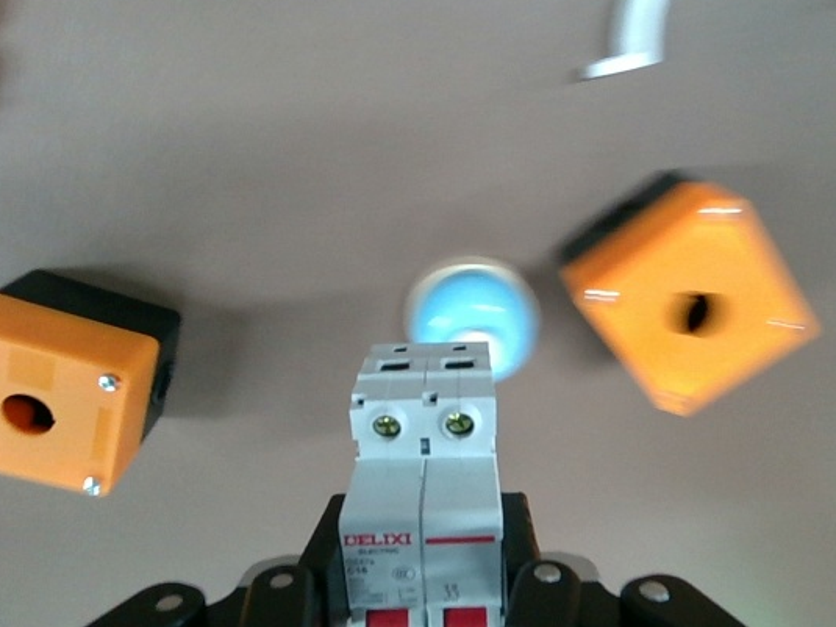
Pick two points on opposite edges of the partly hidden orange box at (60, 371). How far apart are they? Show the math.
True span ≈ 9.7 cm
Endpoints: (35, 482), (82, 281)
Span in pixels = √((82 − 35)² + (482 − 281)²) = 206 px
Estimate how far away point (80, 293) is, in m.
0.298
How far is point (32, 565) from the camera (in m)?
0.380
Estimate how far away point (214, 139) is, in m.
0.281
